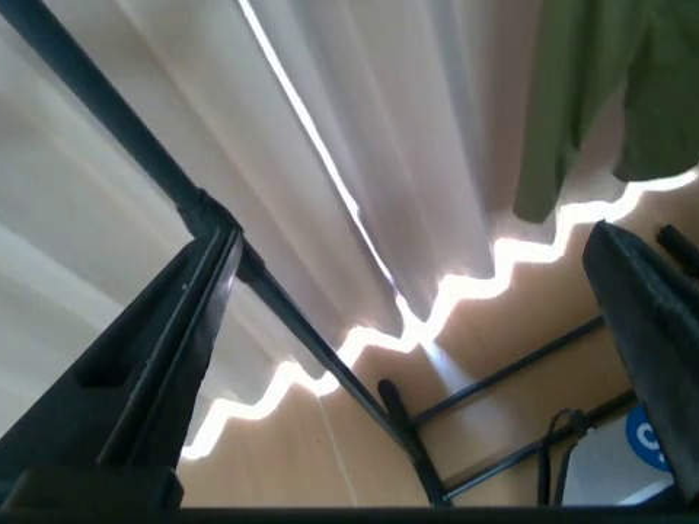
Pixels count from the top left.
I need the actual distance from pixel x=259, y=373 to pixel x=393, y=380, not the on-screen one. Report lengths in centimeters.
29.7 cm.
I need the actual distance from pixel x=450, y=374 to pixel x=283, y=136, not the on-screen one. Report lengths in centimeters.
66.8 cm.
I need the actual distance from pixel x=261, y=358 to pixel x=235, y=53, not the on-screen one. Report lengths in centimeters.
65.8 cm.
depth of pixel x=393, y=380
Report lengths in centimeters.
106.8 cm.
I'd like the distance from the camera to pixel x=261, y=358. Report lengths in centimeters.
100.6 cm.
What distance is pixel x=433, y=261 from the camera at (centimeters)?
90.1 cm.
